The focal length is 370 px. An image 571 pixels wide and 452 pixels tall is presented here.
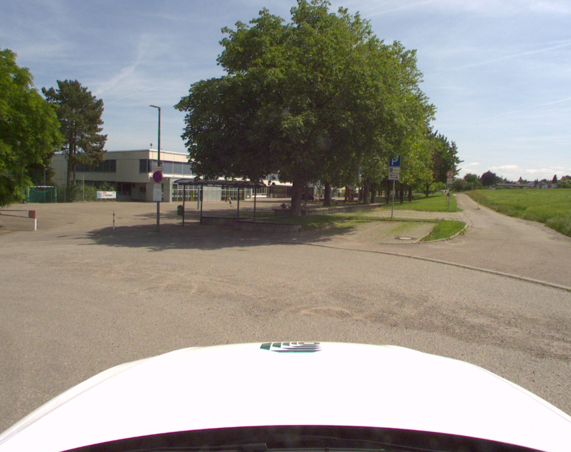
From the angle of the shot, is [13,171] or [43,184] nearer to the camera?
[13,171]

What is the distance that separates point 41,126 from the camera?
17744 millimetres

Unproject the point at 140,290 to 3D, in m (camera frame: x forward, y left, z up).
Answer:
(6.76, 2.67, -1.15)

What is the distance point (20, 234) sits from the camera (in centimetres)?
1722

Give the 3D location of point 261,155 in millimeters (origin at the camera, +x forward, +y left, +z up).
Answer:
(14907, 985, 2880)

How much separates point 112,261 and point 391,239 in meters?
9.46

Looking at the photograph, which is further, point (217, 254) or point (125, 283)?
point (217, 254)

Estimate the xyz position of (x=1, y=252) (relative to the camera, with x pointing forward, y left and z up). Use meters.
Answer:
(12.78, 9.90, -0.87)

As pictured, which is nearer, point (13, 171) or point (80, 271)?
point (80, 271)

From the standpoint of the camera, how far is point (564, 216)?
17.4 m

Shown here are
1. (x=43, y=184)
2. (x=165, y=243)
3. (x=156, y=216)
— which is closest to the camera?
(x=165, y=243)

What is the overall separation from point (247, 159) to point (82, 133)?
138ft

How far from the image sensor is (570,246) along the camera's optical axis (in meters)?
10.9

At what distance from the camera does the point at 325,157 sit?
55.4 ft

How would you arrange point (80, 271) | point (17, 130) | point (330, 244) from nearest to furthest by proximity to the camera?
1. point (80, 271)
2. point (330, 244)
3. point (17, 130)

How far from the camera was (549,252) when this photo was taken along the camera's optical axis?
992 cm

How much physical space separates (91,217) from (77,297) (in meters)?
22.9

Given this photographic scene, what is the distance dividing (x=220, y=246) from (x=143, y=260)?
10.5ft

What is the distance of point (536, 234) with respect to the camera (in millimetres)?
14066

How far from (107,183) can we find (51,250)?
5544cm

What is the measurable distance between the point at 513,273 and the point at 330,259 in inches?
163

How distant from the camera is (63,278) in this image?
8.07 metres

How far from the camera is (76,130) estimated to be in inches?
1820
